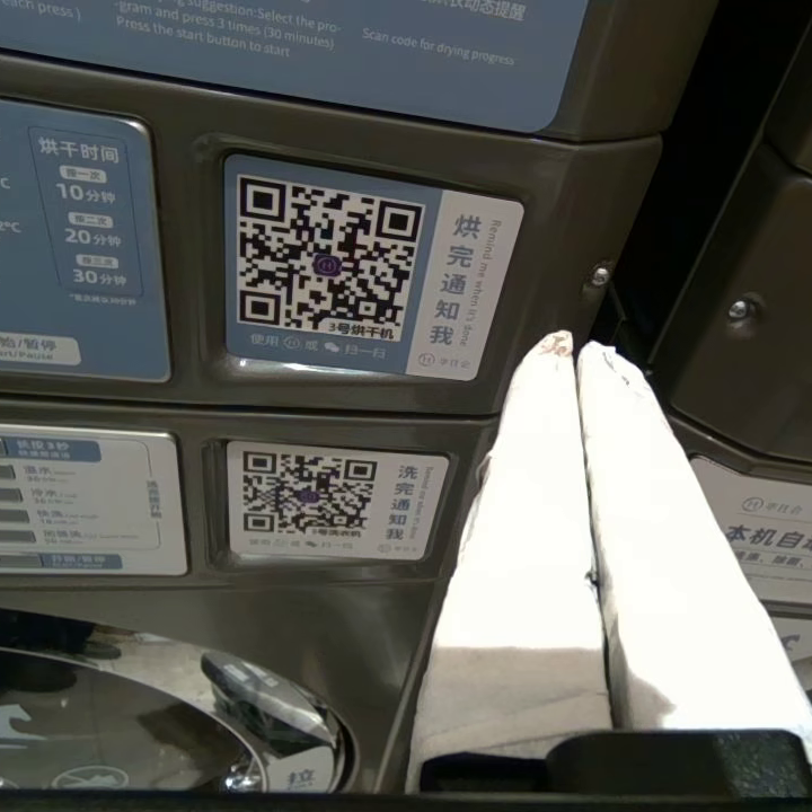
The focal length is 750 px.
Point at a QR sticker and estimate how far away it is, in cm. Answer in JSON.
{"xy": [328, 240], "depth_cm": 25.7}
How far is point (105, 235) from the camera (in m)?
0.240
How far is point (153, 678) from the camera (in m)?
0.472
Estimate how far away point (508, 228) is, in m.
0.264
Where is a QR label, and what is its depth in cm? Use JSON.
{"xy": [338, 503], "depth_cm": 36.2}
